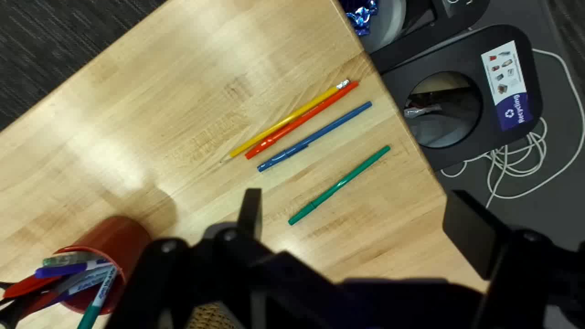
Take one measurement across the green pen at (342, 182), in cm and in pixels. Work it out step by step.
Physical size ~ 15.4 cm
Edge pixels: (288, 223), (389, 147)
Size in the image = sqrt((389 - 288)**2 + (223 - 147)**2) = 126 px
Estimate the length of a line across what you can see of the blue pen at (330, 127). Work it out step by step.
Physical size ~ 15.2 cm
Edge pixels: (258, 170), (372, 103)
Size in the image = sqrt((372 - 258)**2 + (170 - 103)**2) = 132 px
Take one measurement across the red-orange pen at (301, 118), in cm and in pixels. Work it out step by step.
Physical size ~ 15.4 cm
Edge pixels: (245, 156), (358, 81)
Size in the image = sqrt((358 - 245)**2 + (156 - 81)**2) = 136 px
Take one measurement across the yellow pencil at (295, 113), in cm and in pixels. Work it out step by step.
Physical size ~ 17.5 cm
Edge pixels: (221, 161), (349, 80)
Size in the image = sqrt((349 - 221)**2 + (161 - 80)**2) = 151 px
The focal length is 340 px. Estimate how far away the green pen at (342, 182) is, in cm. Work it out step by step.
Depth = focal length * physical size / size in the image = 340 * 15.4 / 126 = 41.6 cm
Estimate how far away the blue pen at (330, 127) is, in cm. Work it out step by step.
Depth = focal length * physical size / size in the image = 340 * 15.2 / 132 = 39.2 cm
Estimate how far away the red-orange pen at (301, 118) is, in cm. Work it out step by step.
Depth = focal length * physical size / size in the image = 340 * 15.4 / 136 = 38.5 cm
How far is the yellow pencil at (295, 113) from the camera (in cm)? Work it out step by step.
Depth = focal length * physical size / size in the image = 340 * 17.5 / 151 = 39.4 cm
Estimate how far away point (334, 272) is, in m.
0.449
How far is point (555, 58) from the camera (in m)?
1.345
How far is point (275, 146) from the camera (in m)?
0.399
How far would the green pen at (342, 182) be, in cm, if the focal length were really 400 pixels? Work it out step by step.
Depth = focal length * physical size / size in the image = 400 * 15.4 / 126 = 48.9 cm
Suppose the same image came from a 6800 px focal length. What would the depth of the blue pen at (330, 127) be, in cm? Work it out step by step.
Depth = focal length * physical size / size in the image = 6800 * 15.2 / 132 = 783.0 cm
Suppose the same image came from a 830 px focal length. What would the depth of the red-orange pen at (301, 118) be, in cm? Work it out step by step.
Depth = focal length * physical size / size in the image = 830 * 15.4 / 136 = 94.0 cm
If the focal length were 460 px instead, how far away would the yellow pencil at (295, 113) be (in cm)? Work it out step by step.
Depth = focal length * physical size / size in the image = 460 * 17.5 / 151 = 53.3 cm
